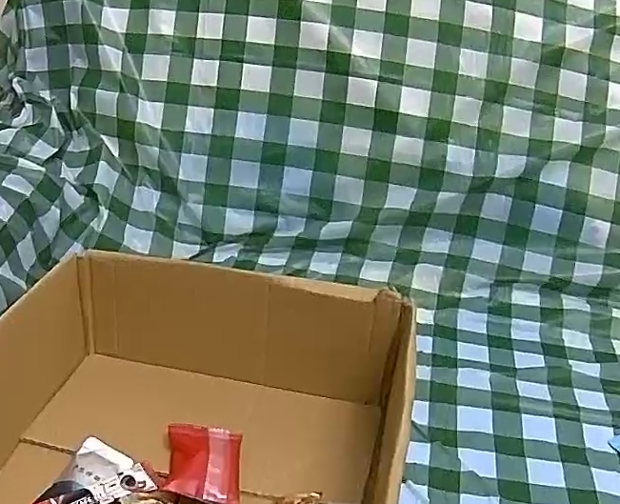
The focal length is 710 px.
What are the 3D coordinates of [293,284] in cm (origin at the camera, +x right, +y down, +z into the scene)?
(-1.3, 2.5, 55.1)

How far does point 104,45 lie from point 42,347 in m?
0.437

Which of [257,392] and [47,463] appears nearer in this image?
[47,463]

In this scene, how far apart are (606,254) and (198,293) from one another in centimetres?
48.5

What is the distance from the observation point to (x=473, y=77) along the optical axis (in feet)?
2.563

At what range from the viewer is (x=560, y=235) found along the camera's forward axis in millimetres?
791

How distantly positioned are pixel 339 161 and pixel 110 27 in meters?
0.314

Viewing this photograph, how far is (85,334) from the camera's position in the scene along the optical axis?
59.2 centimetres

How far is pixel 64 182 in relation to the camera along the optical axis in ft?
2.543

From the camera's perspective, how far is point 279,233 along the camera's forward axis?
2.753 ft

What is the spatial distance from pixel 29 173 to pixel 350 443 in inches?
18.08

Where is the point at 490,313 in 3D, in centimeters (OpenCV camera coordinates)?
(19.9, 6.2, 77.2)

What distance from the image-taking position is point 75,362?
57.8 cm

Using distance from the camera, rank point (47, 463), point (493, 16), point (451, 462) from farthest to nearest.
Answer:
point (493, 16) > point (451, 462) > point (47, 463)

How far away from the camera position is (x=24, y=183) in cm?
72.1

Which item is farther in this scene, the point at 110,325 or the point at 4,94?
the point at 4,94

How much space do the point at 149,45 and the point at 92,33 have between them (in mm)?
71

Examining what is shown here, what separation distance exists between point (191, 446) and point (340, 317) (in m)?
0.152

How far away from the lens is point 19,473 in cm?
45.9

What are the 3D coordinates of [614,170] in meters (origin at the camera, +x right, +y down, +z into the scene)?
(0.352, -0.108, 0.773)

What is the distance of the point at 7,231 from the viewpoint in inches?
26.19

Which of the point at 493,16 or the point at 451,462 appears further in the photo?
the point at 493,16

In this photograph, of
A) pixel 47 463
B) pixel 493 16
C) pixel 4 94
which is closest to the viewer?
pixel 47 463
